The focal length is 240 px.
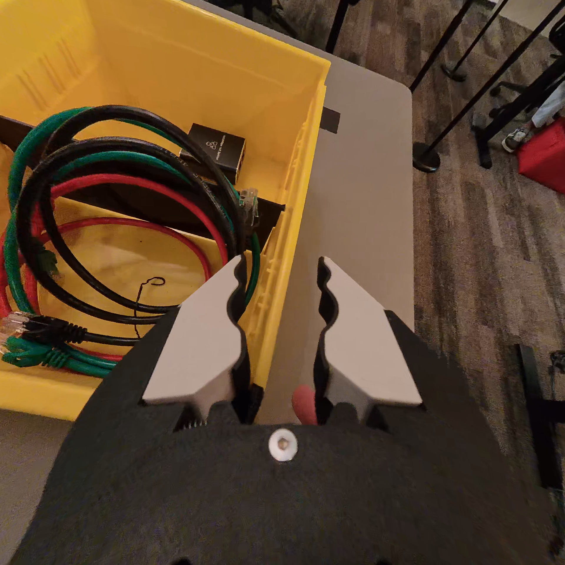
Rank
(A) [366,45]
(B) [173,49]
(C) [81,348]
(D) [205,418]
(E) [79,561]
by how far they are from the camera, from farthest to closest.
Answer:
(A) [366,45]
(B) [173,49]
(C) [81,348]
(D) [205,418]
(E) [79,561]

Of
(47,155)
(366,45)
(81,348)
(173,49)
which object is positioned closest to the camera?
(47,155)

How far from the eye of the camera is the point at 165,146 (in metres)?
0.26

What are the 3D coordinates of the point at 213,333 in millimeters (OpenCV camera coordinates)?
(-24, 18, 81)

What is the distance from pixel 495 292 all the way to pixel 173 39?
1.65 metres

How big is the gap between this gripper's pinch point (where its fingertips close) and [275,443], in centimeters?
11.3

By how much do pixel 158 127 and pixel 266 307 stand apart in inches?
4.17

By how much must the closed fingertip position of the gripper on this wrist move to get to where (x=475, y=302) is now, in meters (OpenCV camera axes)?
(0.986, 0.119, 1.060)

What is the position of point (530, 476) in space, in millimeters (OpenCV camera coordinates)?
(994, 780, 951)

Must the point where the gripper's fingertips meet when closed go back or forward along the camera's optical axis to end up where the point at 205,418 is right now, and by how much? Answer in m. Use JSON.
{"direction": "back", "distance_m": 0.086}

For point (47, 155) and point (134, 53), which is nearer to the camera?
point (47, 155)

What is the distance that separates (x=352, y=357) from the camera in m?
0.07

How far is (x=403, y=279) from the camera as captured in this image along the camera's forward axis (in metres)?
0.26

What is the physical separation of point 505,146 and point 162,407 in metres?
2.68

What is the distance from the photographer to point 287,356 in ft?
0.68

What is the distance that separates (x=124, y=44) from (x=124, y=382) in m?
0.30

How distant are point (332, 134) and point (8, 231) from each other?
0.34 metres

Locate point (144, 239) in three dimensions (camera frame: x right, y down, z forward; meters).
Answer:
(-0.125, -0.039, 0.216)

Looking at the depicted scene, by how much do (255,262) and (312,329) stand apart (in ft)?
0.30

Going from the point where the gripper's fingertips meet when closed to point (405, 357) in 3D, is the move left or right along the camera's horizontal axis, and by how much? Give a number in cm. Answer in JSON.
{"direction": "right", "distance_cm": 3.8}

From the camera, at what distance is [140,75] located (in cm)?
22.9

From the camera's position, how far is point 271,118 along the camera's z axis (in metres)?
0.24

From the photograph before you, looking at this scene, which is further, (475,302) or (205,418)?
(475,302)

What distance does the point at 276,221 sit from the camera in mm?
177

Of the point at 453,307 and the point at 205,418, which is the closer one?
the point at 205,418

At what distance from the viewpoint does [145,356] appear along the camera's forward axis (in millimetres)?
73

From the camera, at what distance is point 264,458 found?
0.05 m
